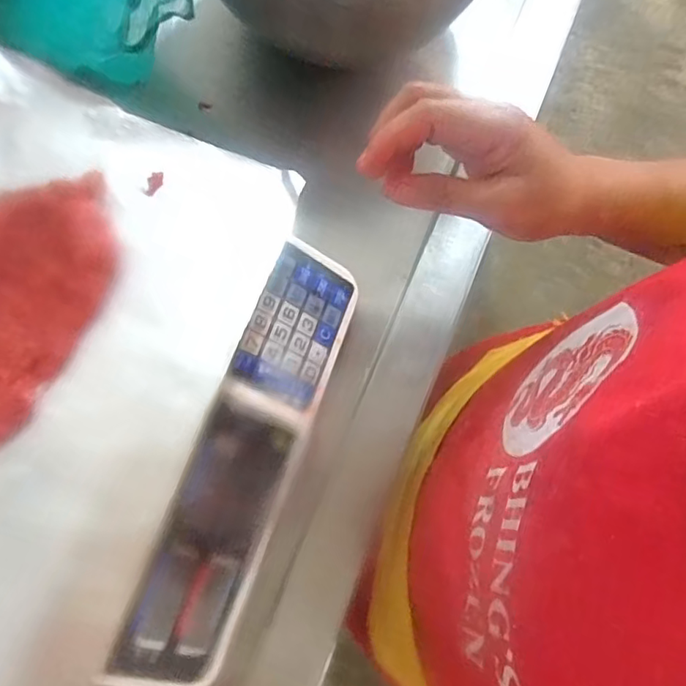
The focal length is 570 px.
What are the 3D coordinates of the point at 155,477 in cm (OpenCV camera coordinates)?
(-11.8, 8.5, 35.2)

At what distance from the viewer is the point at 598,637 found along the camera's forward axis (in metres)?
0.18

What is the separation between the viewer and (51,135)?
41.4cm

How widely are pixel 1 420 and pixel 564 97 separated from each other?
1.60 m

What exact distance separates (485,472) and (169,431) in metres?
0.20

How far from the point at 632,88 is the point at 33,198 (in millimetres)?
1651

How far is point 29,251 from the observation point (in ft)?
1.22

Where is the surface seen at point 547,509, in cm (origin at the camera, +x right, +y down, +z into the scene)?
(7.7, 6.4, 21.9)

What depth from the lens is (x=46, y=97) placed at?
1.356 feet

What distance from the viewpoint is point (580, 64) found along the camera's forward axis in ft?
5.14

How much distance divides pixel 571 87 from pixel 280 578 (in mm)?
1484

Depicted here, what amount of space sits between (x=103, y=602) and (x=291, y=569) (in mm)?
300

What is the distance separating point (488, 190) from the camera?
0.30m

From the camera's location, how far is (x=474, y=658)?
0.26 m

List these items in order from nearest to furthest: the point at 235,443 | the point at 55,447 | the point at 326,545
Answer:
the point at 55,447 → the point at 235,443 → the point at 326,545

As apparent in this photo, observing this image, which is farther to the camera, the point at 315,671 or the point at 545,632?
the point at 315,671

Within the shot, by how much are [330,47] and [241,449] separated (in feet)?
1.19

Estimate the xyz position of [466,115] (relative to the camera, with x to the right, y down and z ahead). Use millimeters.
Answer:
(60, -112, 287)

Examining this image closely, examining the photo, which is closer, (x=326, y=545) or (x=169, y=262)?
(x=169, y=262)

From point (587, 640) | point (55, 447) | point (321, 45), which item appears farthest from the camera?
point (321, 45)

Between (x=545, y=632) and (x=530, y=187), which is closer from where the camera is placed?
(x=545, y=632)

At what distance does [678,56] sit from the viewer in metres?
1.61

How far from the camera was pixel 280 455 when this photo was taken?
16.07 inches
